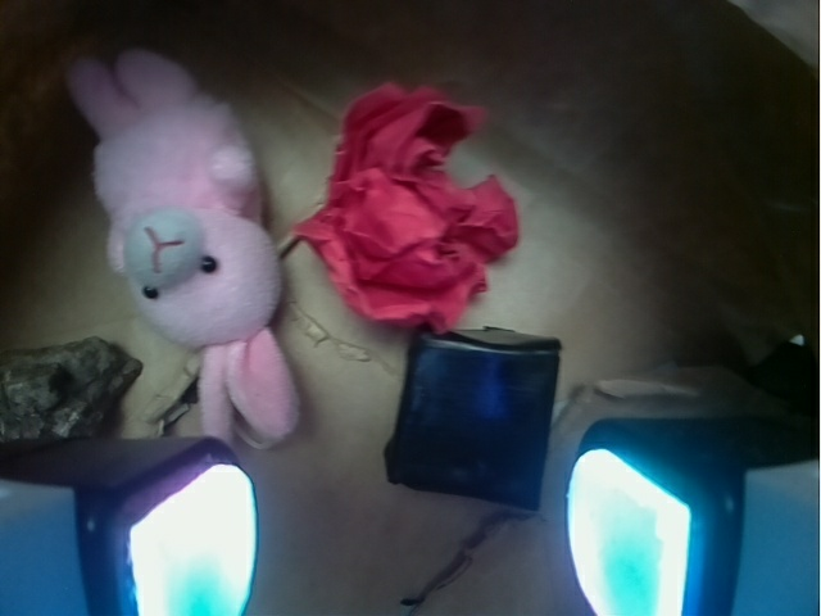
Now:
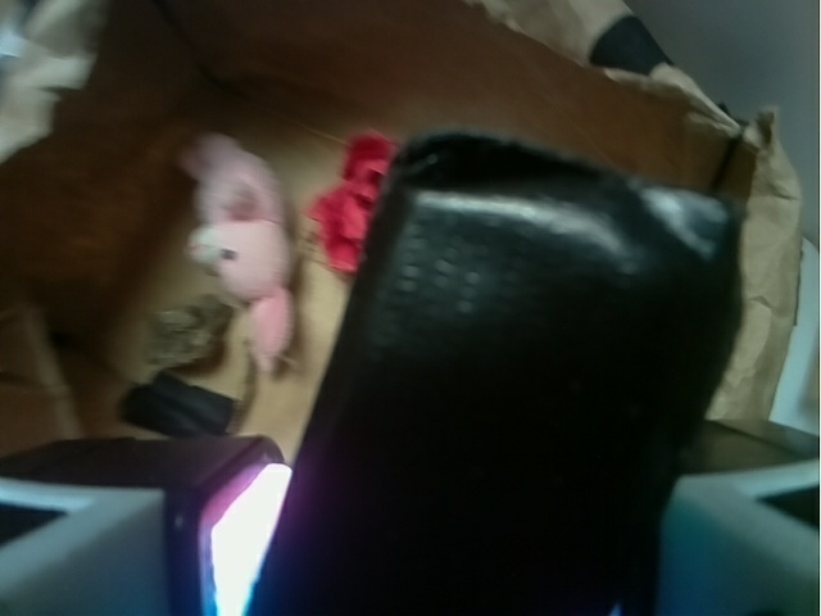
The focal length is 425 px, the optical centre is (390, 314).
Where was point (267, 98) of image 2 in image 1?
[228, 20]
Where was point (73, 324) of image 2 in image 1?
out of view
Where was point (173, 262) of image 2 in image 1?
[55, 266]
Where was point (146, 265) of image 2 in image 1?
[16, 264]
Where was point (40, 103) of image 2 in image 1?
out of view
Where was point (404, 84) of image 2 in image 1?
[457, 34]
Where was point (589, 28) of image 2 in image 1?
out of view
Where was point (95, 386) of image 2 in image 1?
out of view
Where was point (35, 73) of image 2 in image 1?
out of view
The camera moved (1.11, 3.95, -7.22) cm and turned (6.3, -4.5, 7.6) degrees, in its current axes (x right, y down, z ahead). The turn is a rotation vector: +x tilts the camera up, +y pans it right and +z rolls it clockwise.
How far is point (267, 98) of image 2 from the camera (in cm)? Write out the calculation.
Match in image 1: (228, 20)
Lens distortion: too large to triangulate
Depth ≈ 21.6 cm
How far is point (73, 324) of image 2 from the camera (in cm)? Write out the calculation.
Match in image 1: out of view, so can't triangulate
Depth ≈ 20.7 cm
